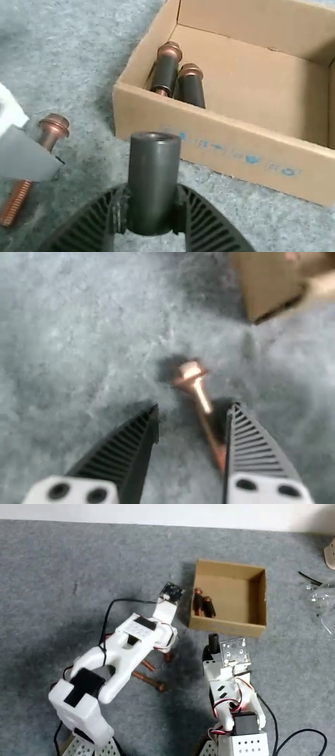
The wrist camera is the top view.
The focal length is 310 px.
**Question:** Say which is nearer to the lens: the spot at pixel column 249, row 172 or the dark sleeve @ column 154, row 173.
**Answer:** Closer: the dark sleeve @ column 154, row 173

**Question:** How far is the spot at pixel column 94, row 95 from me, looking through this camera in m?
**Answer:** I'd estimate 0.236 m.

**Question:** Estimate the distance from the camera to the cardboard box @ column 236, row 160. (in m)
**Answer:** The depth is 0.191 m.

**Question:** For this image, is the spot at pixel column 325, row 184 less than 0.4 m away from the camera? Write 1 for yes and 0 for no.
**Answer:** 1

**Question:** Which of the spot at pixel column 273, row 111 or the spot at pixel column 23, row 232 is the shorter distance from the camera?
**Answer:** It looks like the spot at pixel column 23, row 232 is nearer.

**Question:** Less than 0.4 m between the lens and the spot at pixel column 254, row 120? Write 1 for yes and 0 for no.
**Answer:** 1

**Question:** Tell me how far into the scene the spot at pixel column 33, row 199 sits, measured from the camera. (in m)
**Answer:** Around 0.183 m.

